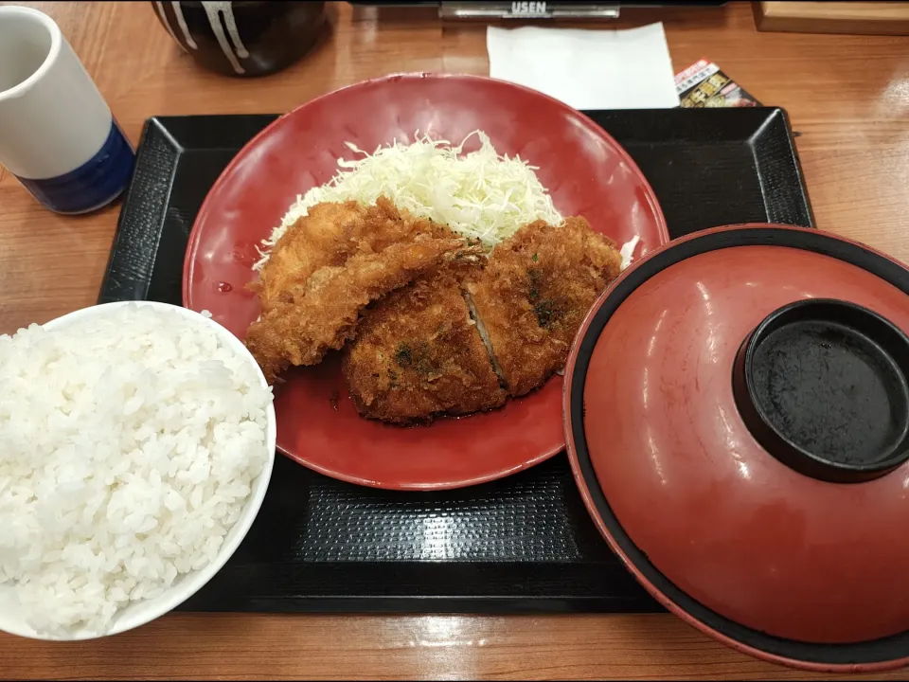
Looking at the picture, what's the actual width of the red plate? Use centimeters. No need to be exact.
Approx. 23 cm
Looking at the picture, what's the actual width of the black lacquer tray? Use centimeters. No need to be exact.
Approx. 36 cm
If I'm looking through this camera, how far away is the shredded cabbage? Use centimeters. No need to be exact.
Approx. 39 cm
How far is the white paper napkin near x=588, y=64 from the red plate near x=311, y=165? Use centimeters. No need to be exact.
Approx. 19 cm
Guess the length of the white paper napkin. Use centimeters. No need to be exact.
Approx. 12 cm
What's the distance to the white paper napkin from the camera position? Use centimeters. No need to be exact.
Approx. 47 cm
